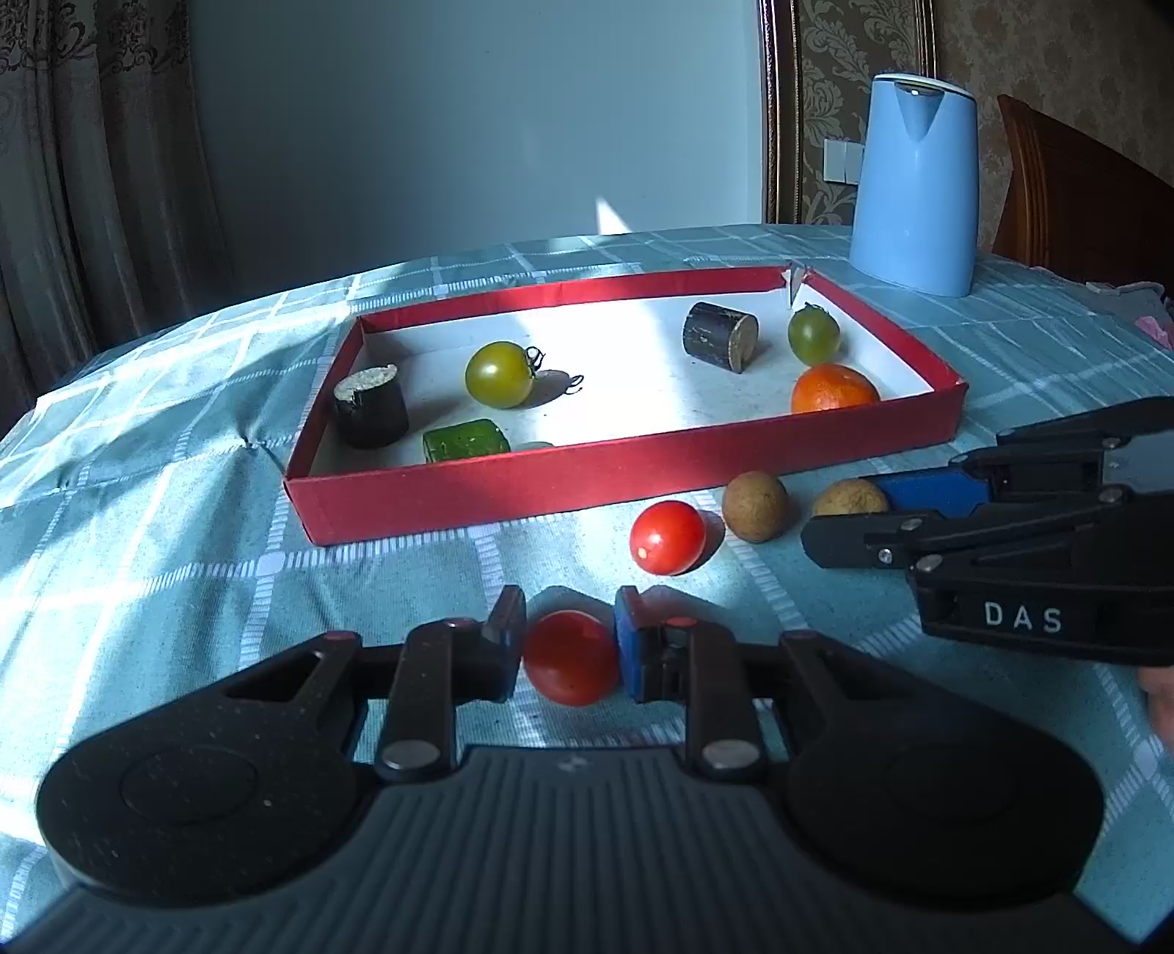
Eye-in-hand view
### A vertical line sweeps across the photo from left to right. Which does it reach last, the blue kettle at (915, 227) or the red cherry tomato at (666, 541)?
the blue kettle

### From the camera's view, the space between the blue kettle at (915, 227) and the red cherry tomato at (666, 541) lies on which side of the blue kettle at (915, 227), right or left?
left

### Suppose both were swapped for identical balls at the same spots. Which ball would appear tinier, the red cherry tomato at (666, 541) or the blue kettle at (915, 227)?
the blue kettle

